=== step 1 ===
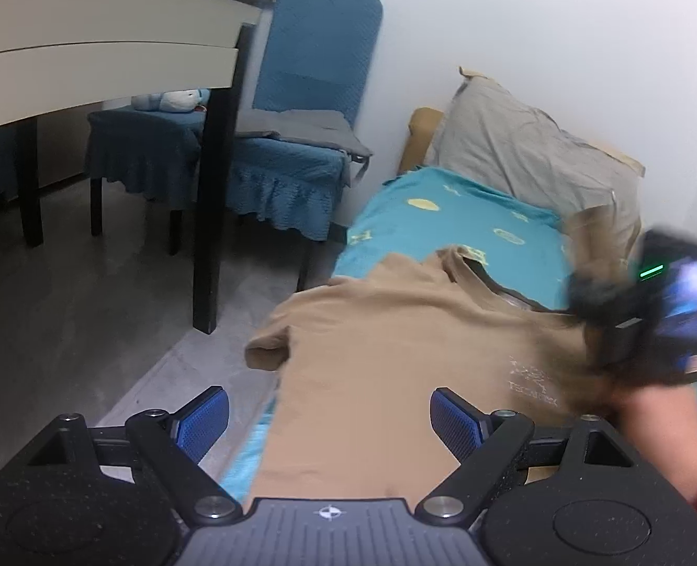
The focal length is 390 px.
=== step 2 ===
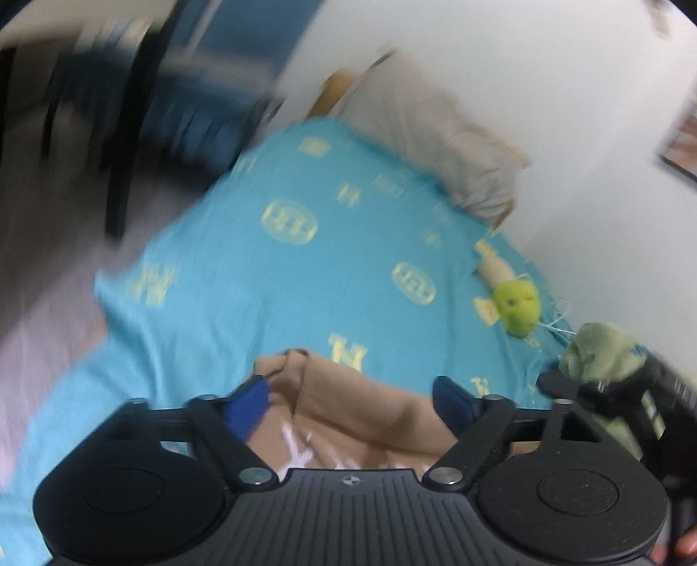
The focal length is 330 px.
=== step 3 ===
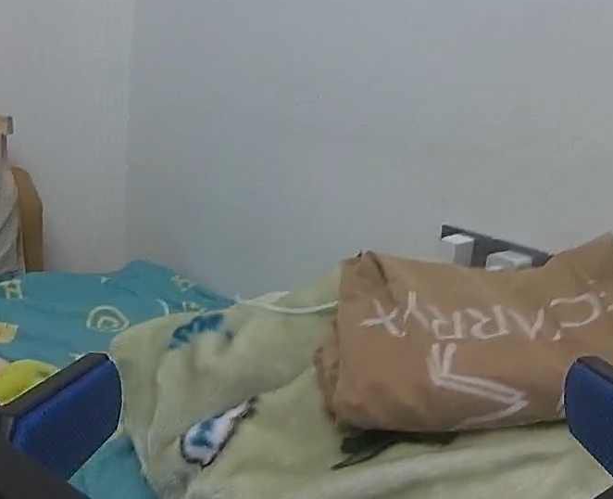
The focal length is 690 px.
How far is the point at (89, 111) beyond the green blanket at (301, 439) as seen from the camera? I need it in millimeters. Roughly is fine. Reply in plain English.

It's 1030 millimetres deeper.

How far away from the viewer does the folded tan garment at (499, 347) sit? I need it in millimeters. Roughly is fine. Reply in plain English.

Around 498 millimetres.

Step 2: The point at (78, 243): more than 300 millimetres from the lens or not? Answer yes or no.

yes

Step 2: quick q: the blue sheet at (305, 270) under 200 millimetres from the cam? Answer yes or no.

no

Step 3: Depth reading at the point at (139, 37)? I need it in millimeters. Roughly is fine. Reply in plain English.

Roughly 1553 millimetres.

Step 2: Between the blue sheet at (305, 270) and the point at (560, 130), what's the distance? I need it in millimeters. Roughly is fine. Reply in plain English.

Estimated: 1358 millimetres.

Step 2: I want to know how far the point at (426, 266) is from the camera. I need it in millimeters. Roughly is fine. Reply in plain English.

About 523 millimetres from the camera.

